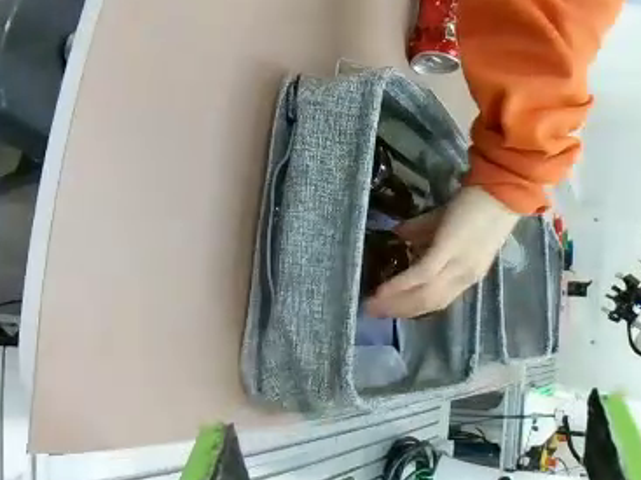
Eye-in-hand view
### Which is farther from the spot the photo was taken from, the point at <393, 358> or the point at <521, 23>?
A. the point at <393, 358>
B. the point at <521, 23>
A.

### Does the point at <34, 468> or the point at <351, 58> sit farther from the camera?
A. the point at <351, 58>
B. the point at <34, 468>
A.

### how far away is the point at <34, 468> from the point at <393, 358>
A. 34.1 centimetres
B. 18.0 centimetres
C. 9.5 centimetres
A.

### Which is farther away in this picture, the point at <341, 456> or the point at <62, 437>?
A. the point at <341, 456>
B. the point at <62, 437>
A.

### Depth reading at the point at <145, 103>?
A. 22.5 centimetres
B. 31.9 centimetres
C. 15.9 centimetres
B.

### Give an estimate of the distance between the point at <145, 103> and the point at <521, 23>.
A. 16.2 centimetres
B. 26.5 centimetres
B.

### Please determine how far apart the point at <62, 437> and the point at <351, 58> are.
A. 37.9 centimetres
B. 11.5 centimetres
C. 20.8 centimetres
A.

